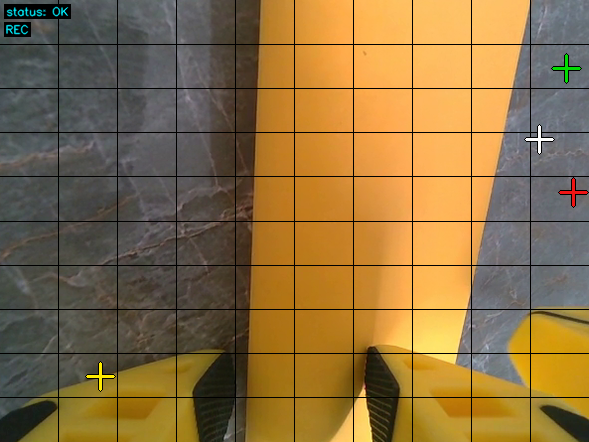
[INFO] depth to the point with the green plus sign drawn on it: 0.127 m
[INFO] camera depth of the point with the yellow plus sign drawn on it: 0.077 m
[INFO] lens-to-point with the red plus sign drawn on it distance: 0.152 m
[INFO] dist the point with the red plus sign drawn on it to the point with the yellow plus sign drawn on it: 0.171 m
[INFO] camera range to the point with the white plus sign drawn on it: 0.130 m
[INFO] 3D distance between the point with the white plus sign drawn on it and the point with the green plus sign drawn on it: 0.024 m
